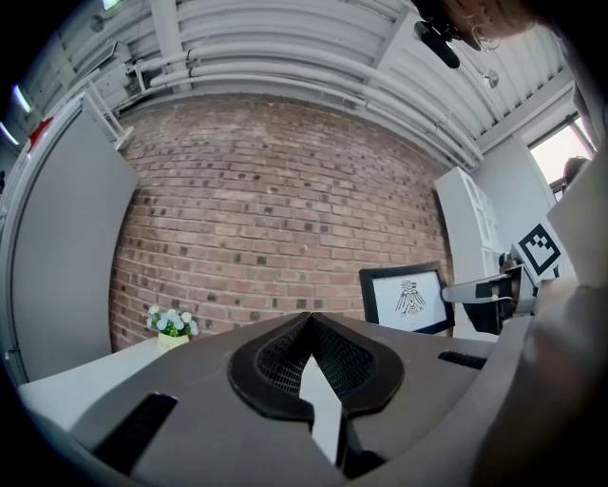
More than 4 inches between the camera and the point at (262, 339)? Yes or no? no
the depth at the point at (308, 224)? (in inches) about 27 inches
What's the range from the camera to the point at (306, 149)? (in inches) about 31 inches
